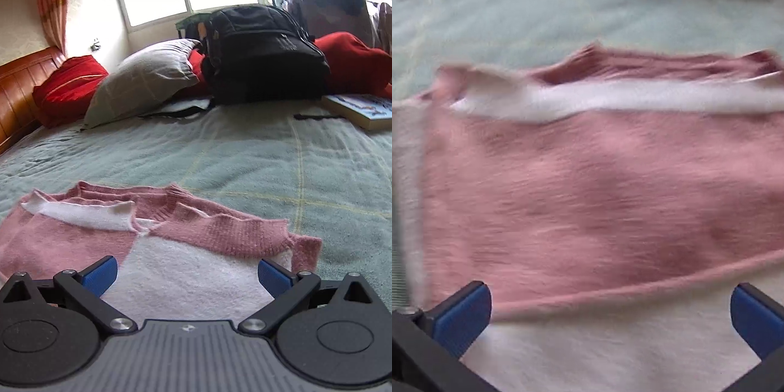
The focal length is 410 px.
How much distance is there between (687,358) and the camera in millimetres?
180

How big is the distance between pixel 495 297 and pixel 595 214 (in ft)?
0.220

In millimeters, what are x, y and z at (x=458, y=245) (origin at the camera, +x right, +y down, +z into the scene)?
(-60, 23, 182)

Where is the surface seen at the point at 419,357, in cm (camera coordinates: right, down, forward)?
(-3.4, 3.3, 7.3)

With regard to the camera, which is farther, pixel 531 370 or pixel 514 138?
pixel 514 138

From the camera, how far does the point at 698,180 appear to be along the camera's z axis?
23.3cm

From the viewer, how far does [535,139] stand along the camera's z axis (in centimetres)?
24.4

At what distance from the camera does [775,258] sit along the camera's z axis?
21.8 centimetres

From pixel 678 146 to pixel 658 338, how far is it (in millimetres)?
121

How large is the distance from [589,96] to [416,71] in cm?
14.0

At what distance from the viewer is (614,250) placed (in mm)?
200

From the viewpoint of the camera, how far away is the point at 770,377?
0.214ft

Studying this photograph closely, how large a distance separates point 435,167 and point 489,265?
60mm

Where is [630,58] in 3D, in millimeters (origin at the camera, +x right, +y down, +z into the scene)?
(34, -115, 327)

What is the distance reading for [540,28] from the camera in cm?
35.2

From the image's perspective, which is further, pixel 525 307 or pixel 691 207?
pixel 691 207

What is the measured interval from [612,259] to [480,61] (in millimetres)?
201

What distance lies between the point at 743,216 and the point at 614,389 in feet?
0.406

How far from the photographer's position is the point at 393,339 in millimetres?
79

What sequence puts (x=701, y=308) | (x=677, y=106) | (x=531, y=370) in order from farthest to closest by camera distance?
(x=677, y=106)
(x=701, y=308)
(x=531, y=370)

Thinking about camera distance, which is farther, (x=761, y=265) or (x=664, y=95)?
(x=664, y=95)

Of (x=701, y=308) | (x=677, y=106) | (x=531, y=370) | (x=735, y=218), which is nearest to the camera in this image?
(x=531, y=370)

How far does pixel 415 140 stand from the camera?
21.8 cm
